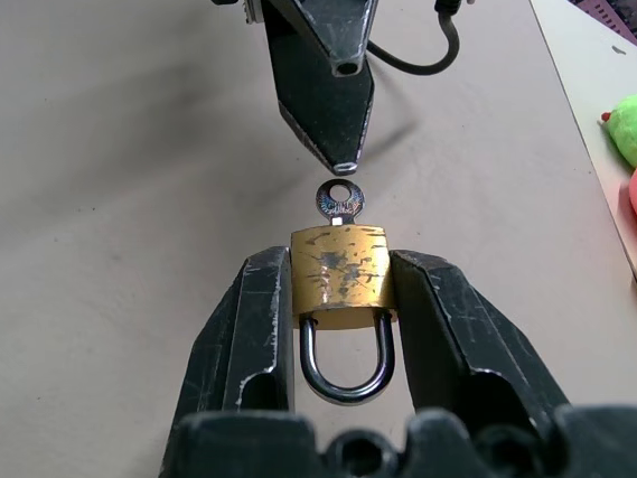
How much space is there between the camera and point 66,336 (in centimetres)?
13.6

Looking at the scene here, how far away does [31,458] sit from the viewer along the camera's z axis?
0.382 ft

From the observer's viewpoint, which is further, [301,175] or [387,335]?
[301,175]

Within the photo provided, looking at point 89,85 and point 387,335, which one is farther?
point 89,85

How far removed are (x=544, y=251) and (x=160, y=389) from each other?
0.234 m

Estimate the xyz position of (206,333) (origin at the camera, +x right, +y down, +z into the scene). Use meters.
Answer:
(-0.019, 0.016, 0.073)

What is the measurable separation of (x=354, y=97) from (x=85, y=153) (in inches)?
4.15

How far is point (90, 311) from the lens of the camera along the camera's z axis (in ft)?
0.467

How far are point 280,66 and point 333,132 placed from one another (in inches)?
1.11

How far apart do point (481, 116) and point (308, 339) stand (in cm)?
27.0

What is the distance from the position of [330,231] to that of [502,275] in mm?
165

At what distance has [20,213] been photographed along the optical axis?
0.481 ft

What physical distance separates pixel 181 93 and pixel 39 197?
83 mm

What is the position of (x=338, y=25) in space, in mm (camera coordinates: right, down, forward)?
(5, -54, 112)

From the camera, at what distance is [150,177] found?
0.578 feet

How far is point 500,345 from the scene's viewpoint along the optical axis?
0.068 meters

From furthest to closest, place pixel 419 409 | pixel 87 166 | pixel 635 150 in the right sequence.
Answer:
pixel 635 150 > pixel 87 166 > pixel 419 409

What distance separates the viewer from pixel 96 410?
12.9 centimetres

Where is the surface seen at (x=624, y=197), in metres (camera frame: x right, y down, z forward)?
(0.241, -0.033, 0.352)

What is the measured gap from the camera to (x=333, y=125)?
0.448 ft

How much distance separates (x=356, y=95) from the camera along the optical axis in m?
0.139

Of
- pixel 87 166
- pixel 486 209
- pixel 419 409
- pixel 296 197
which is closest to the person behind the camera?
pixel 419 409

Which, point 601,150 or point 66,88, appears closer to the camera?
point 66,88
